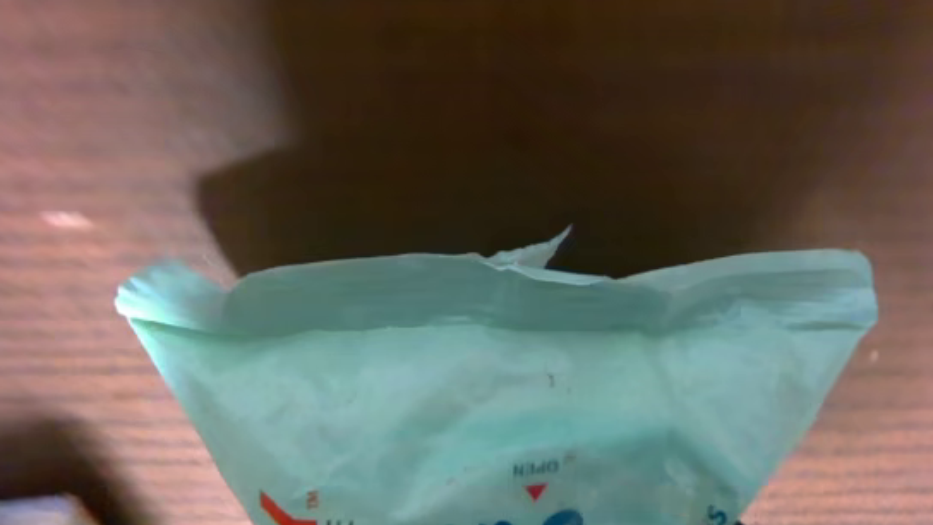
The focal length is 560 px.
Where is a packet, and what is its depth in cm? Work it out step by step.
Position in the image: (511, 404)
Edges: (191, 419), (813, 419)
Apparent span = 813 - 191 = 622 px
True span ~ 7.4 cm
Distance = focal length * true span / apparent span = 560 * 7.4 / 622 = 6.7 cm
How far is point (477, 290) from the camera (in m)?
0.07
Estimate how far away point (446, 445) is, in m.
0.06
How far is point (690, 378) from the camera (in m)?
0.07
